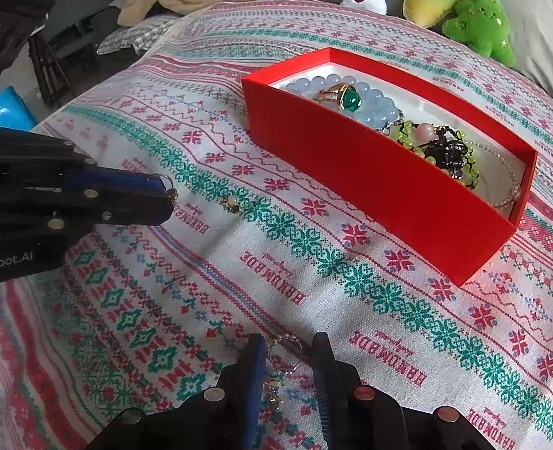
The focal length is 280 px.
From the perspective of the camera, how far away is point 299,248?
14.2cm

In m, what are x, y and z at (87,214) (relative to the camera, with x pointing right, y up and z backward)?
(-0.079, 0.008, -0.097)

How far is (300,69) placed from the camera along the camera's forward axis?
0.191 m

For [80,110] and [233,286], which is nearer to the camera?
[233,286]

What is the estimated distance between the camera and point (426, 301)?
11.8 centimetres

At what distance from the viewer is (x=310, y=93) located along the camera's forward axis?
0.580 ft

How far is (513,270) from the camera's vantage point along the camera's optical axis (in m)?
0.123

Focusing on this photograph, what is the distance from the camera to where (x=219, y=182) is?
0.178 metres

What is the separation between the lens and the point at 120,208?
0.377ft

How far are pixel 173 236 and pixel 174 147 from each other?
75 millimetres

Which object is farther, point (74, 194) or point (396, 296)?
point (396, 296)

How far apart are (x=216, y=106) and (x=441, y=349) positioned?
236 millimetres

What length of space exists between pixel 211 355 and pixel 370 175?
4.60 inches

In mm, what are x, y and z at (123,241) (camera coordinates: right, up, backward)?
(-95, -7, -153)

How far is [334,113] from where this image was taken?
0.128 meters

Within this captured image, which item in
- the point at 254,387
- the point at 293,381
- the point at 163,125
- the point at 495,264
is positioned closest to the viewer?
the point at 254,387

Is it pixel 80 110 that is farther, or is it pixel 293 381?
pixel 80 110

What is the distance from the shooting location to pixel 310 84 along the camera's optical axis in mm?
182

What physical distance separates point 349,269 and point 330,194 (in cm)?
5.4

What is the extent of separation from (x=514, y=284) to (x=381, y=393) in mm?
124

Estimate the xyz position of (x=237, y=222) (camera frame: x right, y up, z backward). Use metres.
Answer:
(-0.022, 0.001, -0.157)

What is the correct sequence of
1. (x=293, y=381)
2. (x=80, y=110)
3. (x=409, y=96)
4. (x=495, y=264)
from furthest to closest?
(x=80, y=110)
(x=409, y=96)
(x=495, y=264)
(x=293, y=381)

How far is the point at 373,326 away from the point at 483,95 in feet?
1.048
